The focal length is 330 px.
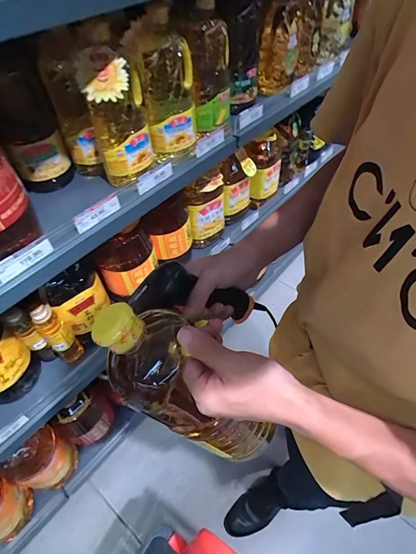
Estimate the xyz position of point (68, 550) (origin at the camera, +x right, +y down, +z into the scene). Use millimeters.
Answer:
(-433, 849, 1011)

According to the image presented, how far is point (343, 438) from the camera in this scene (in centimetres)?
27.6

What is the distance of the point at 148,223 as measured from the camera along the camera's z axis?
85.6 cm

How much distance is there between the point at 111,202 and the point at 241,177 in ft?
1.829

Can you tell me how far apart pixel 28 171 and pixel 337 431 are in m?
0.698

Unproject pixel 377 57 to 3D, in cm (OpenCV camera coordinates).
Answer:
(15.6, -20.3, 30.0)

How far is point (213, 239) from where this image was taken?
111.7 centimetres

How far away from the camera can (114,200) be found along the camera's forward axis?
0.650 meters

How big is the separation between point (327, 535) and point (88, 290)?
112.4 centimetres

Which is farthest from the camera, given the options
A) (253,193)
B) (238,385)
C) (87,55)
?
(253,193)

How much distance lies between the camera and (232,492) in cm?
112.2

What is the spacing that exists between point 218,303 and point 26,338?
555mm

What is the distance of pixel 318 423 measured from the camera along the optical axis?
0.917ft

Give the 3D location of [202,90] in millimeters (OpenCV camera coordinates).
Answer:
(-13, -420, 733)

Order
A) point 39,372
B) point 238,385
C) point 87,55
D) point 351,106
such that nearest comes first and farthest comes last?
point 238,385 < point 351,106 < point 87,55 < point 39,372

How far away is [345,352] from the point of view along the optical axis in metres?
0.350

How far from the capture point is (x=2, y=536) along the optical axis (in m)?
0.875

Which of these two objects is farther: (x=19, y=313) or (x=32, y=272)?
(x=19, y=313)

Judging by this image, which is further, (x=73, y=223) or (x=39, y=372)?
(x=39, y=372)

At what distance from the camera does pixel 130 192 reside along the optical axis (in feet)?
2.245

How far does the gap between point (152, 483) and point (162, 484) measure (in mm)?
34

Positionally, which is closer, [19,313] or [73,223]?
[73,223]

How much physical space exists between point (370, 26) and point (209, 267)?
0.289 m
